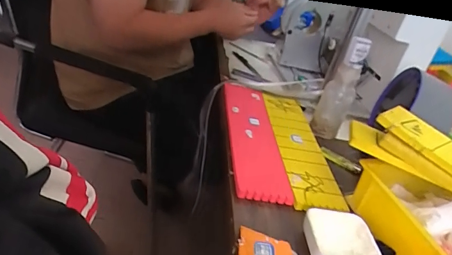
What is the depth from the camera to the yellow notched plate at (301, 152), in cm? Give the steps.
Opposite edges: (267, 94), (321, 208)
Real size across the view ~ 22.4 cm
Size in the image = sqrt((321 - 267)**2 + (208 - 94)**2) = 126 px
Focal length ~ 370 px
Distance = focal length * real size / size in the image = 370 * 22.4 / 126 = 65.8 cm
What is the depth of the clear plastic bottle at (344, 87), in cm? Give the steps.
Opposite edges: (365, 37), (318, 136)
Real size across the view ~ 20.8 cm
Size in the image = sqrt((365 - 318)**2 + (136 - 37)**2) = 110 px
Distance = focal length * real size / size in the image = 370 * 20.8 / 110 = 70.0 cm
